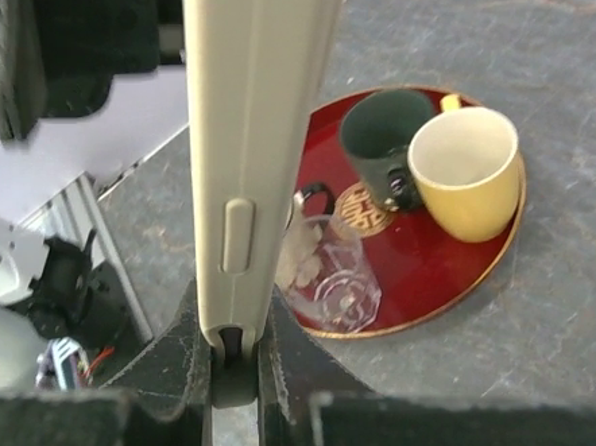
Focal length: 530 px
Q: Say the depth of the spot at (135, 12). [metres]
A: The camera is 0.169 metres from the spot at (135, 12).
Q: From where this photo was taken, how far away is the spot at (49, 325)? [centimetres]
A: 50.9 centimetres.
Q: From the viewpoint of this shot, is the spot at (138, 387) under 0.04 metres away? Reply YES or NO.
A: NO.
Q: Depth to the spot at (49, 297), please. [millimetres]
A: Somewhere near 493 millimetres.
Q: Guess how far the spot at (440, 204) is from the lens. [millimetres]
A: 437 millimetres from the camera.
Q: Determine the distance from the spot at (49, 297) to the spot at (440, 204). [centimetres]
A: Around 37.1 centimetres, point to point.
